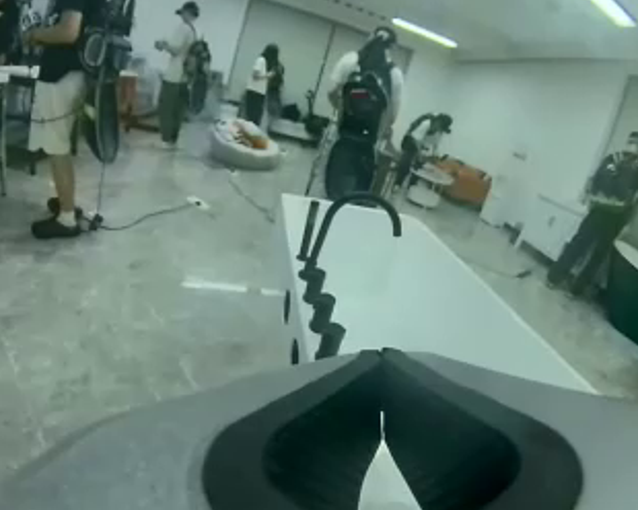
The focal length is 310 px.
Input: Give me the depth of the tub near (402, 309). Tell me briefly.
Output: It's about 1.46 m away.
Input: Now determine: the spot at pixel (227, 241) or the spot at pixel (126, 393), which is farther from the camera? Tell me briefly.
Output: The spot at pixel (227, 241) is the more distant one.
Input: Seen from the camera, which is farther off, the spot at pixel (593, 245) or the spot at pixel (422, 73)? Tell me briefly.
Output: I'd go with the spot at pixel (422, 73).
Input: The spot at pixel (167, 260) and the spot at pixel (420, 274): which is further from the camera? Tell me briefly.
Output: Probably the spot at pixel (167, 260).
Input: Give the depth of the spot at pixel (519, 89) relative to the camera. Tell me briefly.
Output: I'd say 3.69 m.
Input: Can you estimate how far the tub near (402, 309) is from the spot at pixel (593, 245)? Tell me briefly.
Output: Approximately 2.43 m.
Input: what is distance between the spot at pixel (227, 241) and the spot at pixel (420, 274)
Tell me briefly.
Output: 1.24 m or so.
